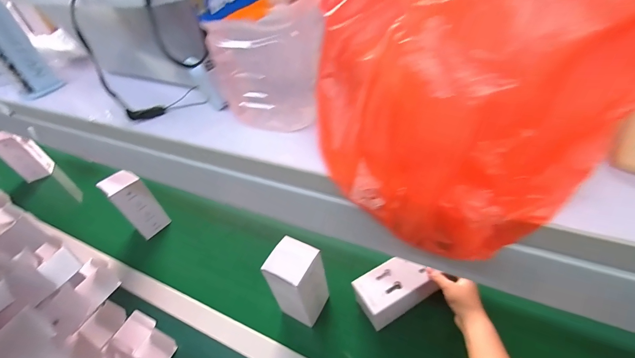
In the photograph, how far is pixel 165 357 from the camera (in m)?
0.544

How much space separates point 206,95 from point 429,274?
45.3 centimetres

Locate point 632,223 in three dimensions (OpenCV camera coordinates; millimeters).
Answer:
(142, 20, 134)

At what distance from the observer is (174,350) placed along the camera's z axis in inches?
21.87

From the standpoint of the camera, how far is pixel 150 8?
17.8 cm

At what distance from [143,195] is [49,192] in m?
0.631

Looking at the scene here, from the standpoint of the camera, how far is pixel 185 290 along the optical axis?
752mm

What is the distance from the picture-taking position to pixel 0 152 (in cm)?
93.2

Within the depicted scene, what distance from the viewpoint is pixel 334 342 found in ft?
1.779

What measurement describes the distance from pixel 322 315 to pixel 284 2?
0.556 metres

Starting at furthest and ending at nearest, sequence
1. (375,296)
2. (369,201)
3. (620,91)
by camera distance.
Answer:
(375,296), (369,201), (620,91)

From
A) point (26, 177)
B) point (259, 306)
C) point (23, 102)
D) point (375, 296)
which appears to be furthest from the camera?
point (26, 177)

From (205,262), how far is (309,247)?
395 mm

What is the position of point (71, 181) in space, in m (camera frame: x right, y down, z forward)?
(-0.946, 0.011, 1.139)

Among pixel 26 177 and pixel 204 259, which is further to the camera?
pixel 26 177

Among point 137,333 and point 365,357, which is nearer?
point 365,357

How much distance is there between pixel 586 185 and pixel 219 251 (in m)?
0.750

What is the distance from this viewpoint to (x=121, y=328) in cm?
59.4

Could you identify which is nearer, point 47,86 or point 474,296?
point 47,86

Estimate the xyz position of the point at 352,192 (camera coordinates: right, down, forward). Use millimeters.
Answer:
(18, 7, 156)

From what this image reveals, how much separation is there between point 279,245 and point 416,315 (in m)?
0.266

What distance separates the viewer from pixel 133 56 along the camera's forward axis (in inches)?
10.00

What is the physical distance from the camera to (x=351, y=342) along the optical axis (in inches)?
21.00
